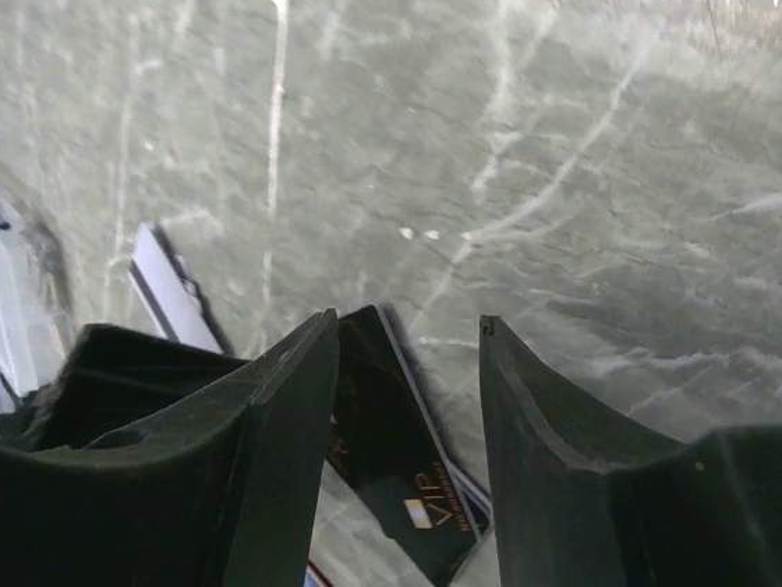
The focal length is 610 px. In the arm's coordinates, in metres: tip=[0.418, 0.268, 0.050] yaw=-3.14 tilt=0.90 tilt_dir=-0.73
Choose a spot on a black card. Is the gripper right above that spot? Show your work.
Black card: at (385, 455)
Going straight down, the gripper lands at: (487, 289)
Offset right in the image ≈ -0.041 m
Offset up in the image ≈ -0.075 m
Image right, in the arm's axes = (cos(yaw), sin(yaw)) = (cos(-3.14), sin(-3.14)) = (-1.000, -0.002)
Image up, in the arm's axes = (-sin(yaw), cos(yaw)) = (0.002, -1.000)
Move = offset right × image right + offset up × image up = -0.041 × (-1.000, -0.002) + (-0.075) × (0.002, -1.000) = (0.041, 0.075) m
Goal = tip + move = (0.418, 0.268) + (0.041, 0.075) = (0.459, 0.343) m
Length of the move = √(0.041² + 0.075²) = 0.085 m
Lined up (within 0.02 m)? 0.085 ≥ 0.02, so no
